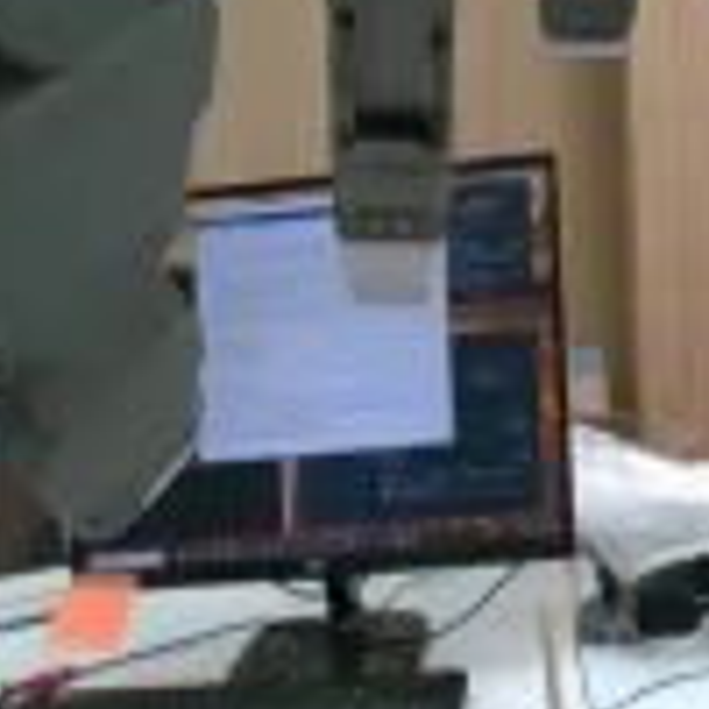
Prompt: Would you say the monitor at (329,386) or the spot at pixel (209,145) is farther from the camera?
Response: the spot at pixel (209,145)

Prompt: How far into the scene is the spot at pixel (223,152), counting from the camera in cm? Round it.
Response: 260 cm

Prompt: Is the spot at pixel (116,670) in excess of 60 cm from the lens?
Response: yes

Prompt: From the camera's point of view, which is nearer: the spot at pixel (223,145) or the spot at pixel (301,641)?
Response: the spot at pixel (301,641)

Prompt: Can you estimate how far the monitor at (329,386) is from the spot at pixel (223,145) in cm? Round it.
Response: 164 cm

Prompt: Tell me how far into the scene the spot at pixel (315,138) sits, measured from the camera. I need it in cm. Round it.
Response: 259 cm

